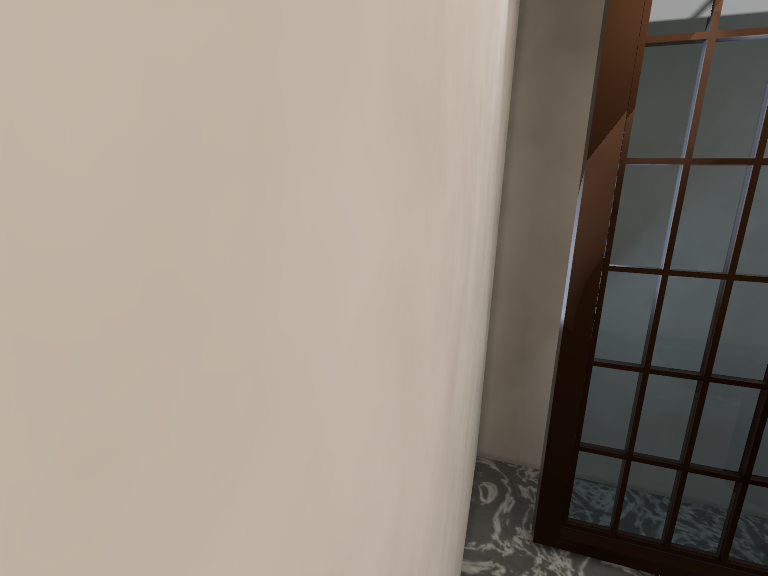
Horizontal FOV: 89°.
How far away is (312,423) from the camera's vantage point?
5.16 inches

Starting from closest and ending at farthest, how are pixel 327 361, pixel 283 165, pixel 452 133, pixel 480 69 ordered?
pixel 283 165 → pixel 327 361 → pixel 452 133 → pixel 480 69

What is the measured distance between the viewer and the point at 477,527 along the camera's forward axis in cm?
215.7

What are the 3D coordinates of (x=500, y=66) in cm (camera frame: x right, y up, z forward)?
(28.9, 55.0, 97.0)

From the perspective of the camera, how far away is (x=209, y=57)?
0.239 ft

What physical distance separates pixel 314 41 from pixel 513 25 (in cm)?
181.5

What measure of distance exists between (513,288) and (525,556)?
4.726ft

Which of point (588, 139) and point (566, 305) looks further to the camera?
point (566, 305)

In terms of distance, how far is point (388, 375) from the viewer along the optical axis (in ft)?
0.723

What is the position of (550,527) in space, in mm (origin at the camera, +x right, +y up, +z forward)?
(854, -1229, 2005)

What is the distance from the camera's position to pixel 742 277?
1564 millimetres

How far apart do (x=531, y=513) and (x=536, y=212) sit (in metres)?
1.755

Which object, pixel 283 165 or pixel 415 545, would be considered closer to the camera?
pixel 283 165

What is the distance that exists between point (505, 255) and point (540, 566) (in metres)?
1.653

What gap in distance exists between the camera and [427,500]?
43.6cm

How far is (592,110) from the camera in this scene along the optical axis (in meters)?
1.601

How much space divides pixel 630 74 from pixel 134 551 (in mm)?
1963

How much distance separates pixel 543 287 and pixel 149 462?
8.315ft

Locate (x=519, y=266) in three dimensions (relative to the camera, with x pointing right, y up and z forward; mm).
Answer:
(834, 132, 2407)

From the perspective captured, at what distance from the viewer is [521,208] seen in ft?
7.661

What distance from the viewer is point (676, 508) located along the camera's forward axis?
182.5 cm

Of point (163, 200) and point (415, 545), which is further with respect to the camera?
point (415, 545)

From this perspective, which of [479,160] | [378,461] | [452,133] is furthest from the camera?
[479,160]
